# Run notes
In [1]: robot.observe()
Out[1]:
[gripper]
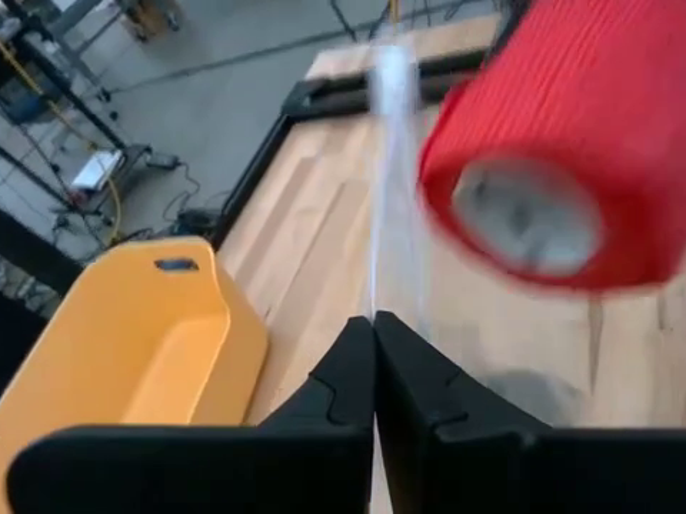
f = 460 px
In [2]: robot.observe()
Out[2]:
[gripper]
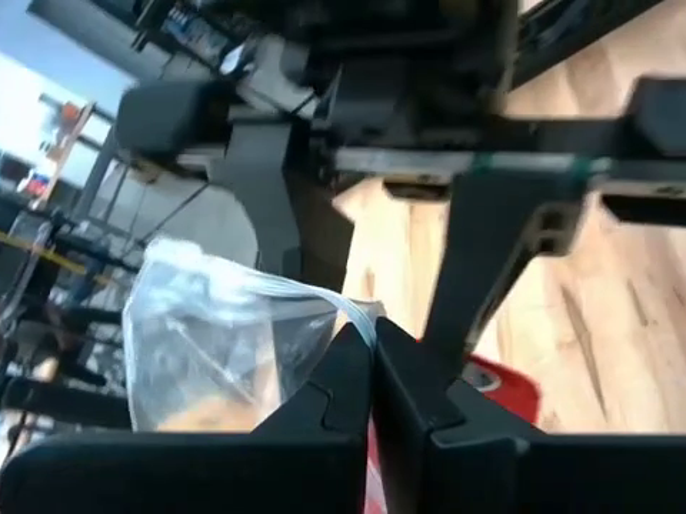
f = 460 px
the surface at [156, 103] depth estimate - 15.3 centimetres
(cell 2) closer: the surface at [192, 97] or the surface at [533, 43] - The surface at [192, 97]
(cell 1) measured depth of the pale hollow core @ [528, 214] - 10.2 centimetres
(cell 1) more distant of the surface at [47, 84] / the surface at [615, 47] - The surface at [47, 84]
